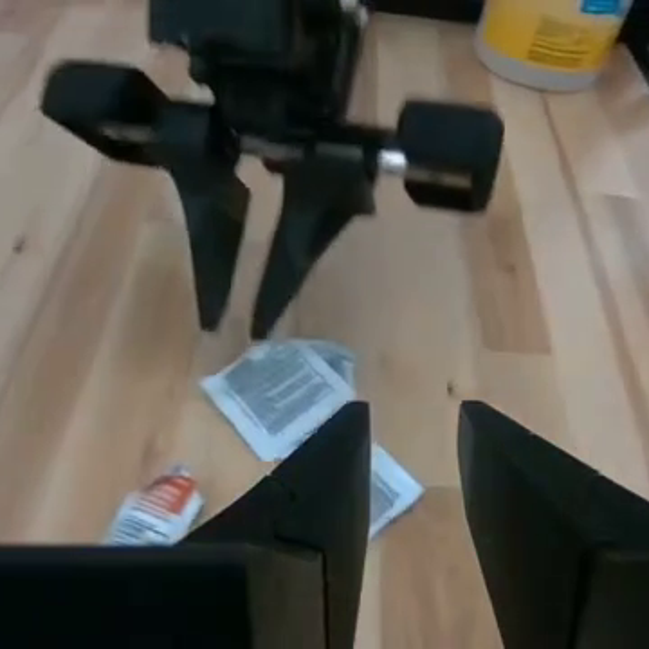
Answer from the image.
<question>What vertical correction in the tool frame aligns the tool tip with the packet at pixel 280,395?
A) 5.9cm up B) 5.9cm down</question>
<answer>B</answer>
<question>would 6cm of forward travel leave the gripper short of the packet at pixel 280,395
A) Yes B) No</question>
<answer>A</answer>
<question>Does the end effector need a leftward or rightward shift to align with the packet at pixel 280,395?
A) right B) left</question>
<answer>B</answer>
